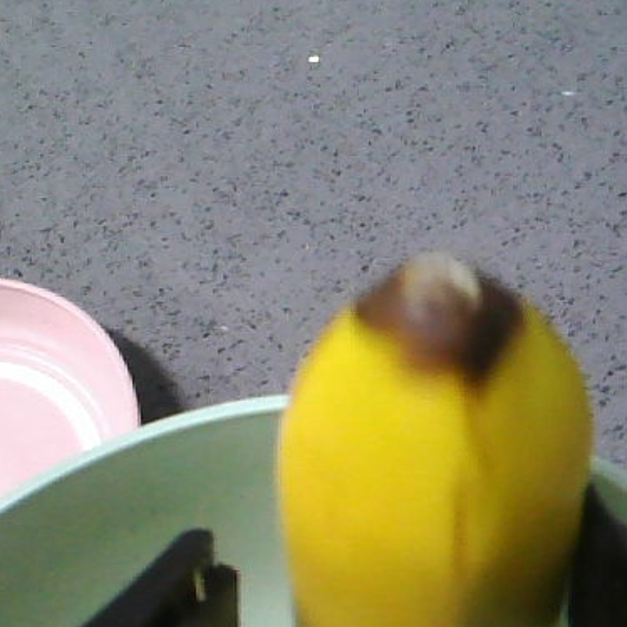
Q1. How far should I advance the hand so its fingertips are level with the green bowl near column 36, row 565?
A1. Approximately 4.6 centimetres

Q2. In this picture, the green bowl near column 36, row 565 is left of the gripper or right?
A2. Left

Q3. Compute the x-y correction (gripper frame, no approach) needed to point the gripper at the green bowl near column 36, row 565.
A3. Left: 7.4 centimetres; down: 2.9 centimetres

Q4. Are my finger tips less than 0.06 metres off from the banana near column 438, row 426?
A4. Yes

